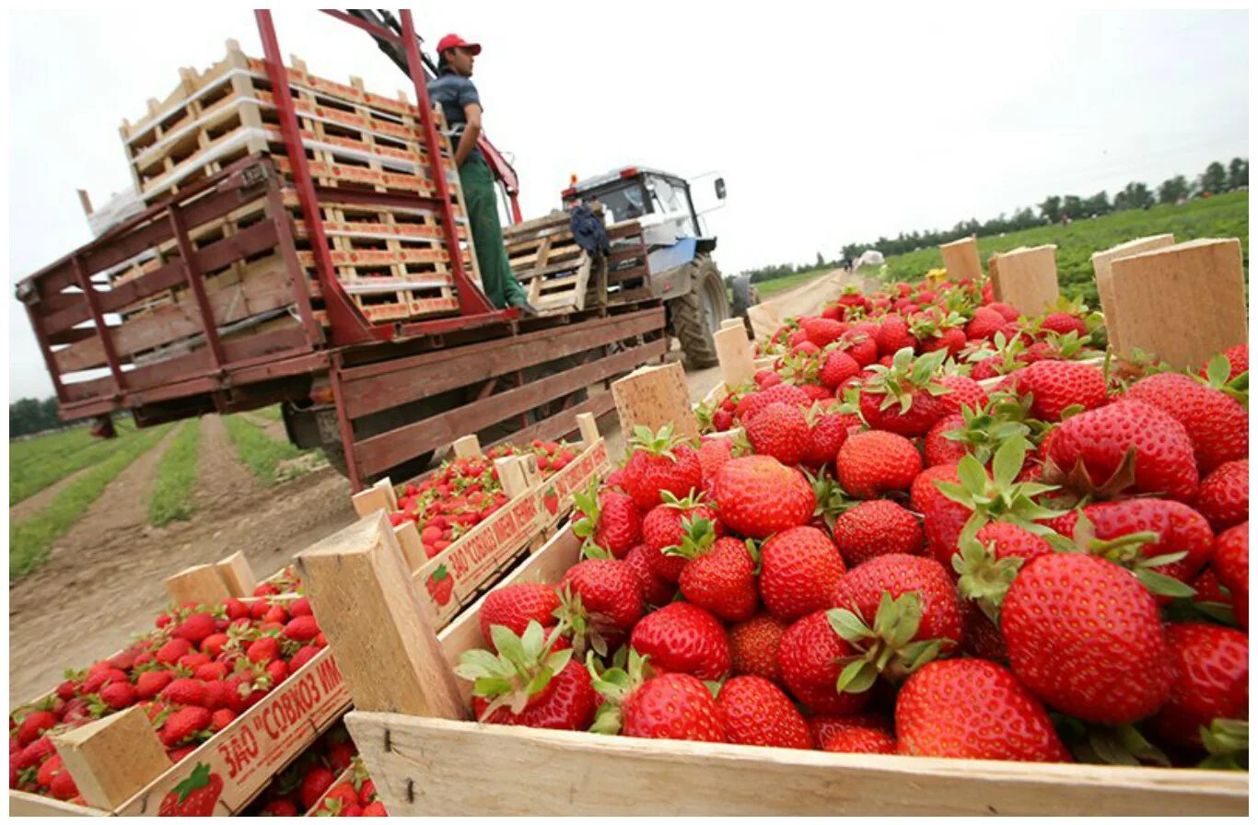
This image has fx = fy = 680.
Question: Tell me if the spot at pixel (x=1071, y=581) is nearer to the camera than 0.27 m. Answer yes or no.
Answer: yes

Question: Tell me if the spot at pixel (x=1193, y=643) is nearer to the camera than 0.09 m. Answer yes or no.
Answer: no

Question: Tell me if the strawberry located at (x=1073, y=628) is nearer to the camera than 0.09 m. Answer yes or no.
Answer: no

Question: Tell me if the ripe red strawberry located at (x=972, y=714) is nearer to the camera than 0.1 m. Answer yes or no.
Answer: no

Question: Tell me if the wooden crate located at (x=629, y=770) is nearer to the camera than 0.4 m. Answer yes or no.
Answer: yes

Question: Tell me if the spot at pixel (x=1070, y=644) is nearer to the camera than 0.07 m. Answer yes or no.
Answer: no

